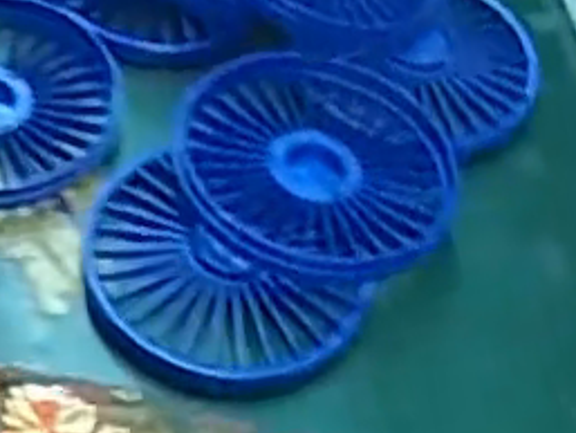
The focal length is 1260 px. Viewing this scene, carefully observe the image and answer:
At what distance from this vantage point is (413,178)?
409 millimetres

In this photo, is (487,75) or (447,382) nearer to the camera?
(447,382)

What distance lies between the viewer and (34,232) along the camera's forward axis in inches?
15.33

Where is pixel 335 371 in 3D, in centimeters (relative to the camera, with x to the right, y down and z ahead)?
(1.4, 4.6, 38.0)

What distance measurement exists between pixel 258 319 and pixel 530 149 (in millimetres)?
122

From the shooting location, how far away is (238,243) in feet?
1.24

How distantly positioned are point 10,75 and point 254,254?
0.346 feet

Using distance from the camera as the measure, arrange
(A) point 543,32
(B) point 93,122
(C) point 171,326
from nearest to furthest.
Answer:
(C) point 171,326 < (B) point 93,122 < (A) point 543,32

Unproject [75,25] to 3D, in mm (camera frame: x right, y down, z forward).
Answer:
(-72, -65, 420)

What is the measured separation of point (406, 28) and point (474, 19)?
3.6cm

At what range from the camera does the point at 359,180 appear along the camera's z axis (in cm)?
39.9

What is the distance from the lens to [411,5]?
0.45 m

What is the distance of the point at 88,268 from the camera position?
373 mm

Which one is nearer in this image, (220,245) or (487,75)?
(220,245)

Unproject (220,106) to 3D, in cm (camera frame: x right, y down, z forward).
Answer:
(-2.2, -3.5, 40.2)

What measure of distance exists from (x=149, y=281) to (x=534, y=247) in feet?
0.42

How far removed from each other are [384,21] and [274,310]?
11.1cm

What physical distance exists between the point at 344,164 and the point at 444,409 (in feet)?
0.27

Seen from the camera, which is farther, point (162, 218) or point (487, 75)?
point (487, 75)

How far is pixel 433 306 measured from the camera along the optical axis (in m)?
0.40

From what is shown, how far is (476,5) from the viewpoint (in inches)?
18.20

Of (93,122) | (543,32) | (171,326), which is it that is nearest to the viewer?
(171,326)

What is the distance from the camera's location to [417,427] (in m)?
0.38
